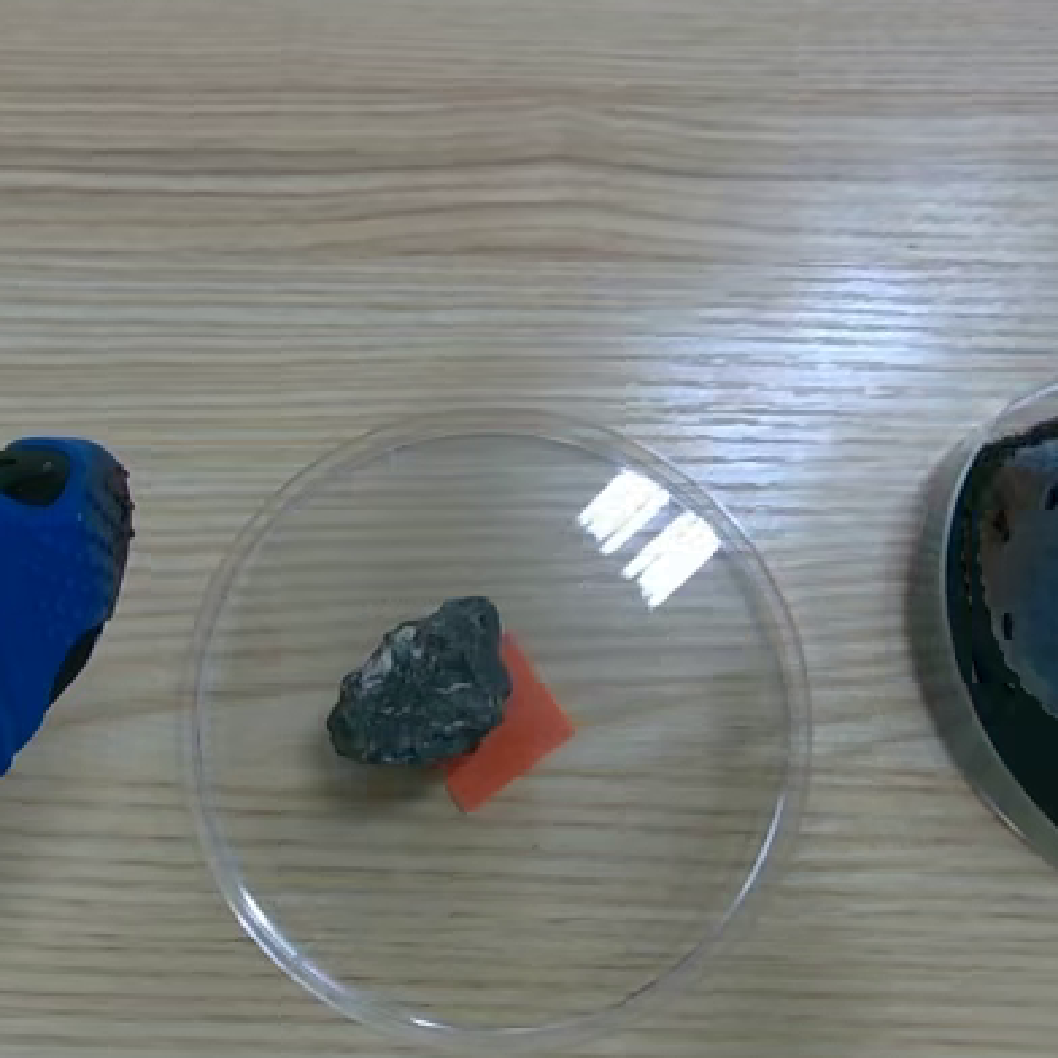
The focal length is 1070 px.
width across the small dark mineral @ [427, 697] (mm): 26
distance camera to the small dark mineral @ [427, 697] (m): 0.15
